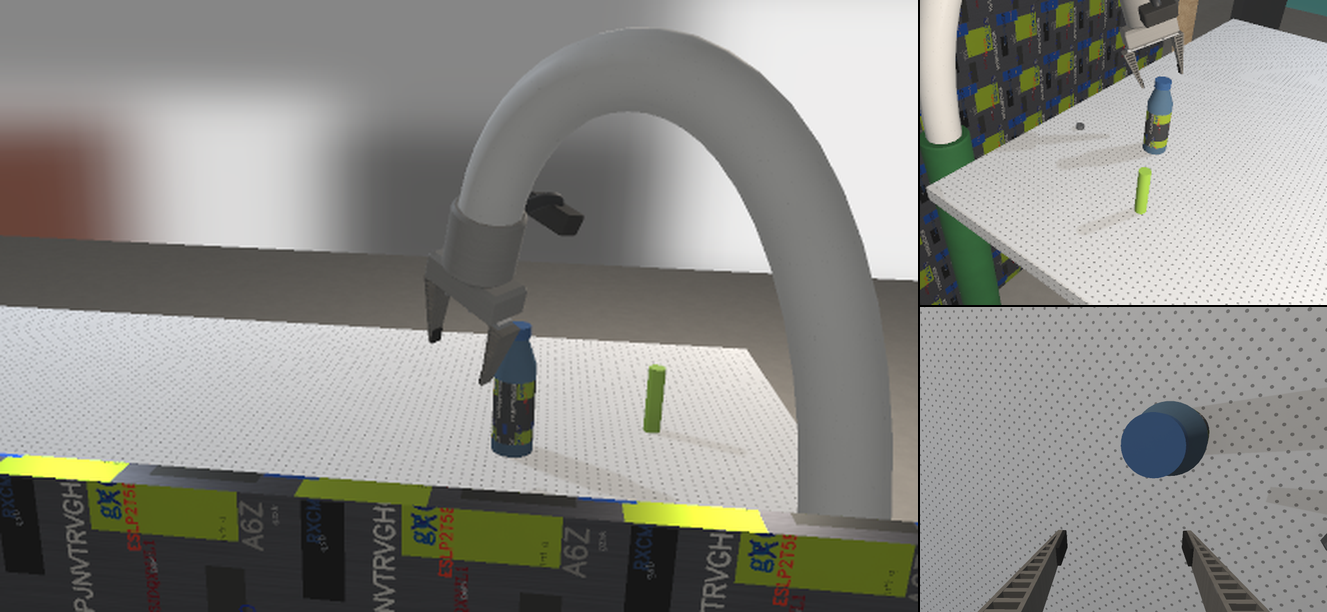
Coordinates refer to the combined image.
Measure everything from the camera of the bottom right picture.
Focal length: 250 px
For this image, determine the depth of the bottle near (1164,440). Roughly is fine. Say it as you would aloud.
eleven centimetres
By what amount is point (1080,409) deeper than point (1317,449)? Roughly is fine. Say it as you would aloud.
seven centimetres
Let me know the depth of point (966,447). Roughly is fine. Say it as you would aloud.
thirty-five centimetres
